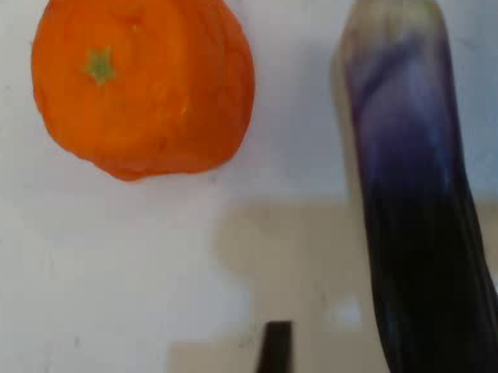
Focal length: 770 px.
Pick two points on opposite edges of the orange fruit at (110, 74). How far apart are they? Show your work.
Real span ≈ 6.8 cm
Endpoints: (32, 84), (251, 57)
Span in pixels = √((251 - 32)² + (84 - 57)²) = 221 px
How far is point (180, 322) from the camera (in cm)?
26.4
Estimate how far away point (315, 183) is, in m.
0.26
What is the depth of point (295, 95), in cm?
25.6
